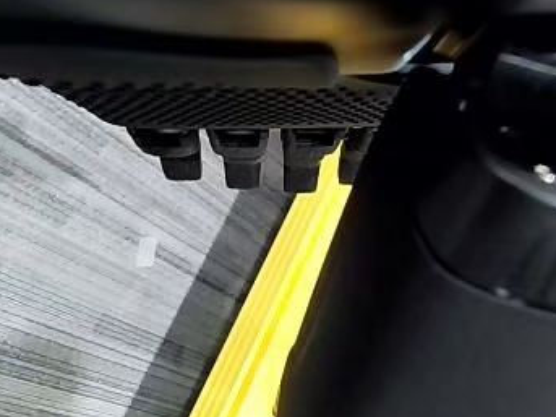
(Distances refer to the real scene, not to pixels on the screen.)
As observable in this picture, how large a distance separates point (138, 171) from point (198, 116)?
571 millimetres

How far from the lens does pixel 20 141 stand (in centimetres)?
55.4

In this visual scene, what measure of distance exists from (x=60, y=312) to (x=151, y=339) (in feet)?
0.458

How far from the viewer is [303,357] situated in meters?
0.074

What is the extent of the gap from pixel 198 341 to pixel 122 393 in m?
0.131

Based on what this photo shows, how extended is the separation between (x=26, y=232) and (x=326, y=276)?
57.9 centimetres

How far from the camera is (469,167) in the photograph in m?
0.055

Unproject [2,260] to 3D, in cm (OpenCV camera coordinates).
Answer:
(-31.3, 6.0, 55.8)

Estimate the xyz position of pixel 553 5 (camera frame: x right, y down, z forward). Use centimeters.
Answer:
(2.8, -2.0, 5.1)

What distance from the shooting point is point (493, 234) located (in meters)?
0.055

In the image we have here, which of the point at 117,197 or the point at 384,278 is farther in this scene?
the point at 117,197

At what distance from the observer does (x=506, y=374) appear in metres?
0.061

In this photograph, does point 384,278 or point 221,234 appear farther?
point 221,234

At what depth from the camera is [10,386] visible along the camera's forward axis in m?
0.579

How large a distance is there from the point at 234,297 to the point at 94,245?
0.249 m

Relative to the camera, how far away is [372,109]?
10.0cm

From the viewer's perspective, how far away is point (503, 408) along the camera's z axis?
0.063m

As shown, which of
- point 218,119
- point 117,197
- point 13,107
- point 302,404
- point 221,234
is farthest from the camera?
point 221,234

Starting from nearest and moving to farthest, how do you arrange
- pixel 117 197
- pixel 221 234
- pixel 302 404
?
pixel 302 404, pixel 117 197, pixel 221 234

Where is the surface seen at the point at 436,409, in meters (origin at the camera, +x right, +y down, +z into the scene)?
(0.021, 0.027, 0.064)

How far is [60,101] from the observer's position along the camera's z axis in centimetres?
57.5

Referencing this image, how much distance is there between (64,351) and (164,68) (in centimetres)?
64.0

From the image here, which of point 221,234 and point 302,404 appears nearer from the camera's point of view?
point 302,404
